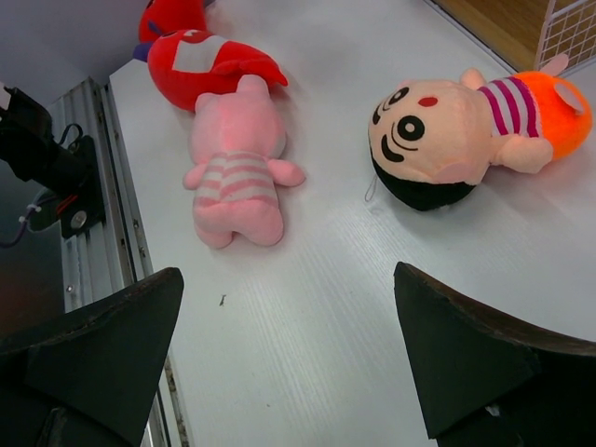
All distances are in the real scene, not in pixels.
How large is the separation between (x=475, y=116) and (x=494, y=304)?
0.484 feet

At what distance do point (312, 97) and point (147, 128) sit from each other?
0.913 ft

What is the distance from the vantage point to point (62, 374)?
7.5 cm

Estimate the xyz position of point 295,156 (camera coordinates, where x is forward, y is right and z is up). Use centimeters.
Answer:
(43.5, -0.5, 8.2)

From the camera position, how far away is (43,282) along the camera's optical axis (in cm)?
50.1

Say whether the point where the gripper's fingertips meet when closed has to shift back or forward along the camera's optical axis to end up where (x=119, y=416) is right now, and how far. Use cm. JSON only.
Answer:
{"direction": "back", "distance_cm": 5.2}

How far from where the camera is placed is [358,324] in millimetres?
321

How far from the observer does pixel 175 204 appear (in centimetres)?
47.5

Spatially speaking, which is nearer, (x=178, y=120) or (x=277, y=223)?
(x=277, y=223)

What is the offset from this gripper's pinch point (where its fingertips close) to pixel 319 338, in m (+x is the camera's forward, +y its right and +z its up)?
(0.179, 0.023, -0.081)

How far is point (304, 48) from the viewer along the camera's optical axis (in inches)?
20.59

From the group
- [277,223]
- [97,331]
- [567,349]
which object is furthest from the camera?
[277,223]

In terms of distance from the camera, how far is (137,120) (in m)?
0.60

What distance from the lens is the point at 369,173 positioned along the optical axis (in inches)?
15.25

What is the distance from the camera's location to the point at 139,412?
0.11m

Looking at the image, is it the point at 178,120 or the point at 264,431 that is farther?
the point at 178,120

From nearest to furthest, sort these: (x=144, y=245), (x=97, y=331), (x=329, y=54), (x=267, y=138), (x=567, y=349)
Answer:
(x=567, y=349), (x=97, y=331), (x=267, y=138), (x=144, y=245), (x=329, y=54)

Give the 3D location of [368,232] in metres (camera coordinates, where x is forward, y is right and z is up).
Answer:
(0.357, 0.066, -0.006)

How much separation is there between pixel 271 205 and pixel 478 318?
291 mm

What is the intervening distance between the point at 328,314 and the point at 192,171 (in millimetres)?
218

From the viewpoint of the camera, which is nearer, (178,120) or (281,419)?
(281,419)

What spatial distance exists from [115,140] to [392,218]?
485mm

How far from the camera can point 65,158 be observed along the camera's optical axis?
1.714 feet

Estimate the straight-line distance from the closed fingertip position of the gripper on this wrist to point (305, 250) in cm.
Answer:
22.5

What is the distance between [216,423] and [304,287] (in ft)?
0.47

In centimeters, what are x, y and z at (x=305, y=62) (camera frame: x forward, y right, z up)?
(50.8, 0.9, 22.6)

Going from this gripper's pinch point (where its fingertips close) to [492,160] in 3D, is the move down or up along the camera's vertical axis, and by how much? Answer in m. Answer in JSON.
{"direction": "up", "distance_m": 0.072}
